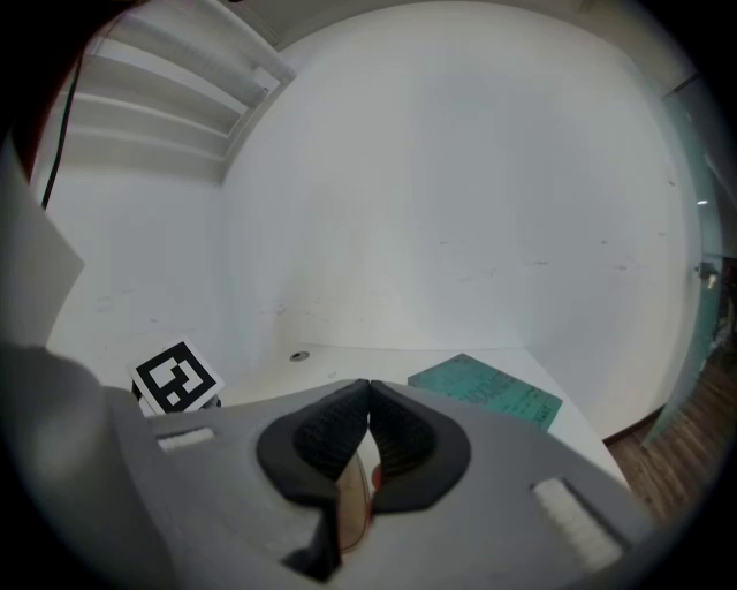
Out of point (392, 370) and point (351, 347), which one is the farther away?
point (351, 347)
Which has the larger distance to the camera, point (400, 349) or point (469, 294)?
point (400, 349)
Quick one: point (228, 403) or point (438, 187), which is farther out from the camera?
point (438, 187)
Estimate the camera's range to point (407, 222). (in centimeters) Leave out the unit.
46.6
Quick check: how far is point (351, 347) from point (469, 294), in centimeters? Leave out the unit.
41.4
